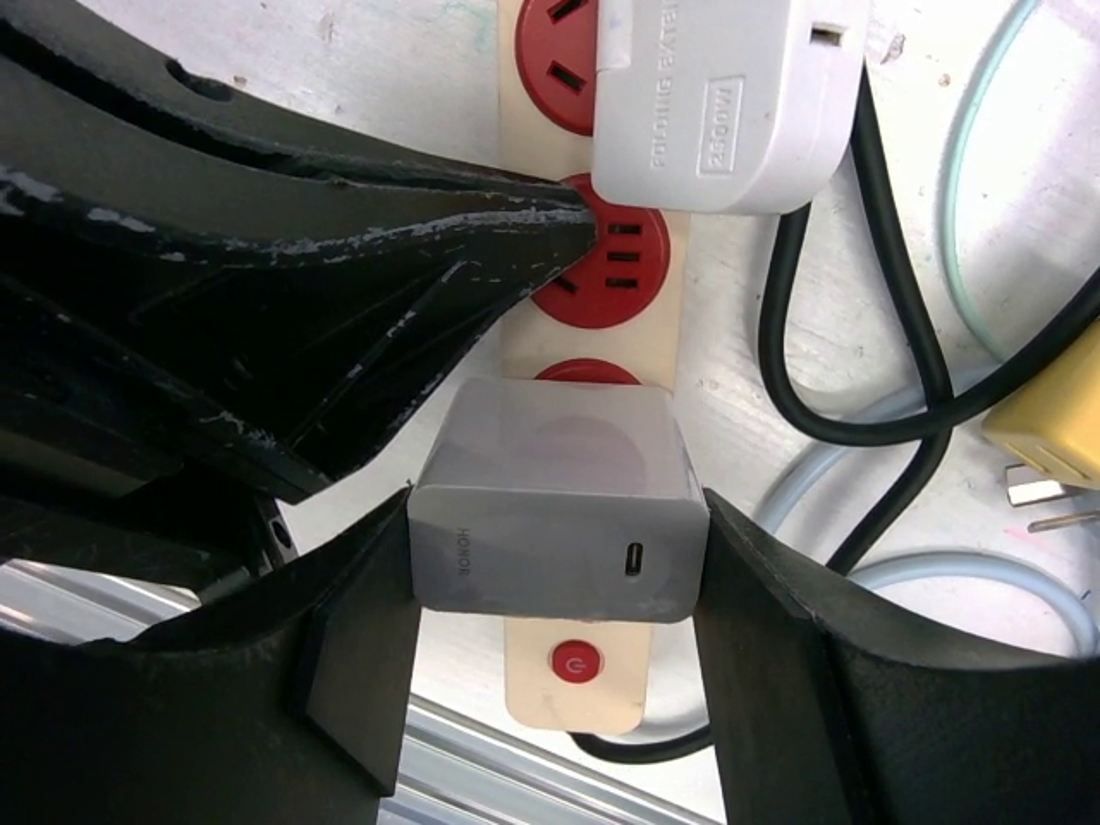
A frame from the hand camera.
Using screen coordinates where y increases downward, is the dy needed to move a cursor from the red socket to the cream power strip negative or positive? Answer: Positive
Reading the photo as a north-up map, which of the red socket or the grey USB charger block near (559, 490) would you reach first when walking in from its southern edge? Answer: The grey USB charger block
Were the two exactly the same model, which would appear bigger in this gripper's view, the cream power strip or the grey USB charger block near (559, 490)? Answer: The grey USB charger block
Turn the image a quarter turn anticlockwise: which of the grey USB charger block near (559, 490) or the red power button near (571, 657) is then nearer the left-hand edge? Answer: The grey USB charger block
